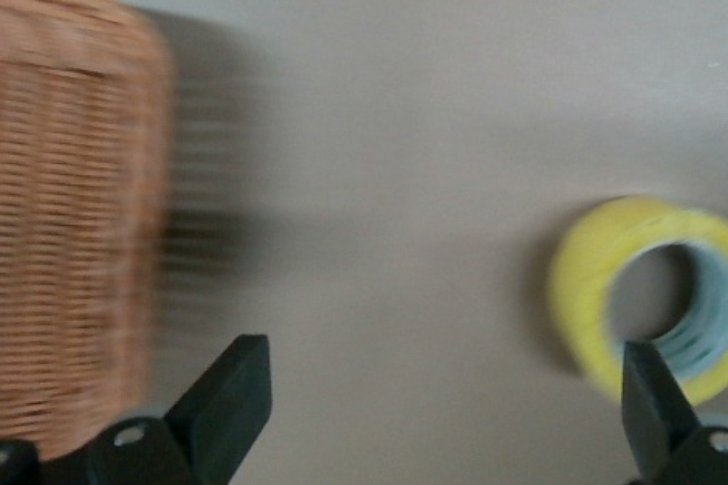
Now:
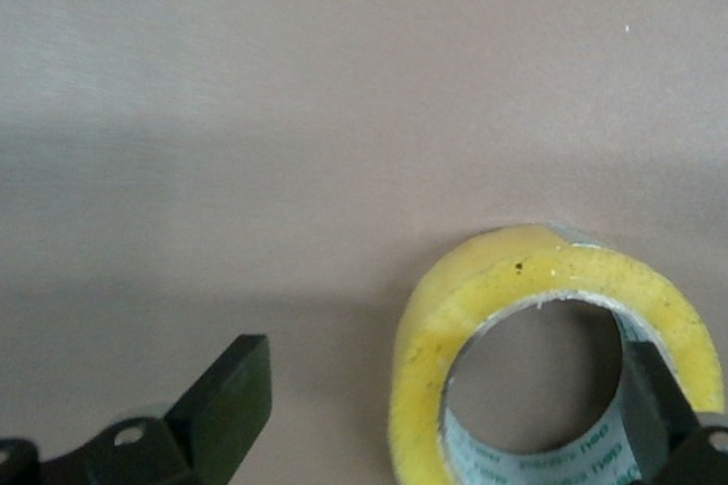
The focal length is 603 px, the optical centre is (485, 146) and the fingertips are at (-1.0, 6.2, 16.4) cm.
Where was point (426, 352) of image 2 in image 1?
[592, 276]
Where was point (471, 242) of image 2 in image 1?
[607, 206]
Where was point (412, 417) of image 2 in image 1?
[584, 314]
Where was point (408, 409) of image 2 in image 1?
[581, 309]
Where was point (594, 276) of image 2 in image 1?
[694, 230]
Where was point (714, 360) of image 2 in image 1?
out of view
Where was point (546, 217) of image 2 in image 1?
[651, 189]
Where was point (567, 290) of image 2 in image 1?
[676, 240]
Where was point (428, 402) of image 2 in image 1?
[593, 305]
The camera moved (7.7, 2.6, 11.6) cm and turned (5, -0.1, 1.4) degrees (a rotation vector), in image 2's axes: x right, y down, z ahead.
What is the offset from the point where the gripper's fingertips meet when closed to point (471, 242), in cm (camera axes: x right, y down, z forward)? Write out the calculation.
Same point in image 1: (607, 206)
Lens distortion: small
Corrected for the turn = (607, 206) rotated by (-5, 0.1, -1.4) degrees = (612, 257)
Parallax in x = 612 - 471 = 141 px
Pixels from centre = 612 - 485 = 127 px
Depth = (focal length * move right - pixels from centre * move ahead) / parallax = (603 * 7.7 - 127 * 11.6) / 141 = (4643.1 - 1473.2) / 141 = 3169.9 / 141 = 22.5 cm
Right of the camera = (x - centre x) * depth / focal length = (471 - 485) * 22.5 / 603 = -0.5 cm
Down from the camera = (y - centre y) * depth / focal length = (242 - 146) * 22.5 / 603 = 3.6 cm
Offset = (right, down, depth) - fingertips = (-0.5, 3.6, 22.5) - (-1.0, 6.2, 16.4) = (0.5, -2.6, 6.1) cm
Between the fingers? no
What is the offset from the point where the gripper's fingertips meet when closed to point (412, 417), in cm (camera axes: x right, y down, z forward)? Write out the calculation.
Same point in image 1: (584, 314)
Lens distortion: small
Corrected for the turn = (584, 314) rotated by (-5, 0.1, -1.4) degrees = (593, 370)
Parallax in x = 593 - 412 = 181 px
Pixels from centre = 593 - 485 = 108 px
Depth = (focal length * move right - pixels from centre * move ahead) / parallax = (603 * 7.7 - 108 * 11.6) / 181 = (4643.1 - 1252.8) / 181 = 3390.3 / 181 = 18.7 cm
Right of the camera = (x - centre x) * depth / focal length = (412 - 485) * 18.7 / 603 = -2.3 cm
Down from the camera = (y - centre y) * depth / focal length = (417 - 146) * 18.7 / 603 = 8.4 cm
Offset = (right, down, depth) - fingertips = (-2.3, 8.4, 18.7) - (-1.0, 6.2, 16.4) = (-1.3, 2.2, 2.3) cm
Between the fingers? no
